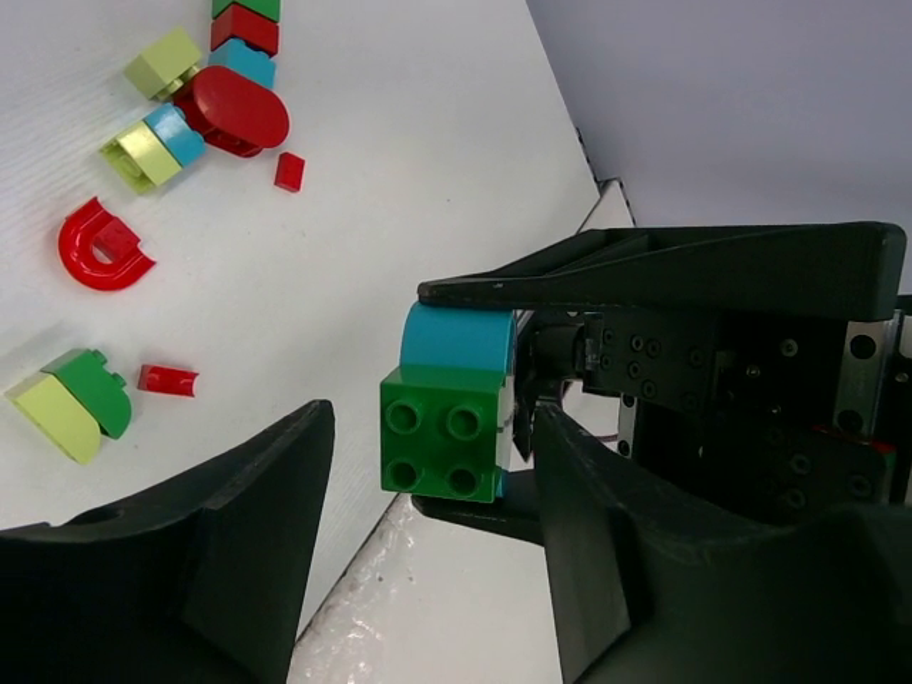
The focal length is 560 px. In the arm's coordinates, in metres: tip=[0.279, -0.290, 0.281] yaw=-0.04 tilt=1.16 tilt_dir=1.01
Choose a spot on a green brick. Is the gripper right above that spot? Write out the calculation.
Green brick: pixel (445, 416)
Spot straight below the gripper: (430, 414)
Error right in the image ≈ -0.001 m
Error up in the image ≈ 0.000 m
Image right, in the arm's axes = (cos(yaw), sin(yaw)) = (cos(-0.04), sin(-0.04)) = (0.999, -0.040)
Image up, in the arm's axes = (-sin(yaw), cos(yaw)) = (0.040, 0.999)
Move = error right * image right + error up * image up = -0.001 * (0.999, -0.040) + 0.000 * (0.040, 0.999) = (-0.001, 0.000) m
New position = tip + move = (0.279, -0.290) + (-0.001, 0.000) = (0.278, -0.290) m
Length of the move = sqrt((-0.001)^2 + 0.000^2) = 0.001 m
Lined up (within 0.02 m)? 0.001 < 0.02, so yes
